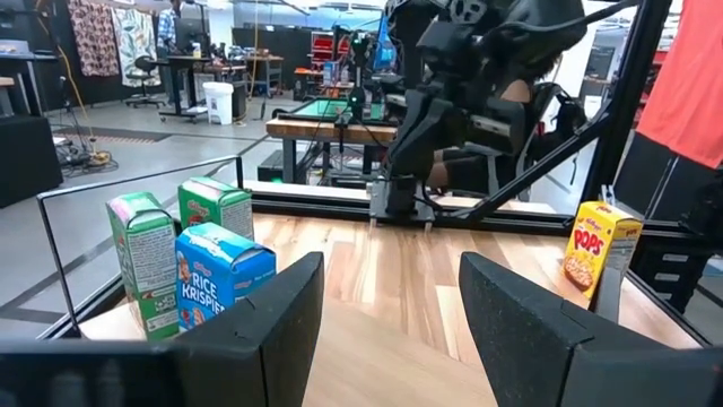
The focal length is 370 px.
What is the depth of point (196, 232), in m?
0.293
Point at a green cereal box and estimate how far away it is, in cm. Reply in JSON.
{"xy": [215, 202], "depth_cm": 35.9}
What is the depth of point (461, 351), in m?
0.422
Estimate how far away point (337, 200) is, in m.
0.779
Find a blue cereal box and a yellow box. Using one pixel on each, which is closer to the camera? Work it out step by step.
Blue cereal box: pixel (227, 265), depth ≈ 25.4 cm
Yellow box: pixel (606, 230), depth ≈ 50.1 cm
Compare the depths: 25.4 < 50.1
Closer: blue cereal box
